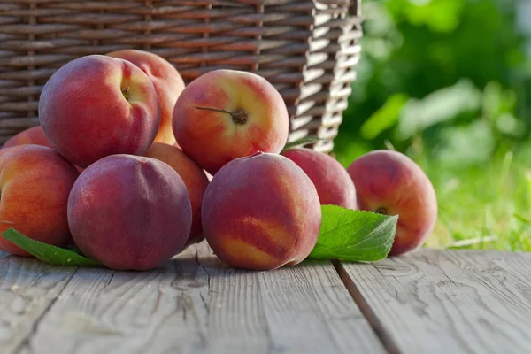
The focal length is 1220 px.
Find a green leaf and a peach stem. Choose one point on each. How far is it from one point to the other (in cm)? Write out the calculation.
Green leaf: at (354, 235), depth ≈ 73.4 cm
Peach stem: at (234, 115), depth ≈ 75.1 cm
Gap across the image ≈ 10.3 cm
Depth gap = 75.1 − 73.4 = 1.7 cm
Straight-line distance = √(gap across the image² + depth gap²) = √(10.3² + 1.7²) = 10.4 cm
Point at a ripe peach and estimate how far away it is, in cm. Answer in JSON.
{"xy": [129, 212], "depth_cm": 68.8}
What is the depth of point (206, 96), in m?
0.748
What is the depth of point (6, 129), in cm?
88.6
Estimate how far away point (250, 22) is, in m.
0.882
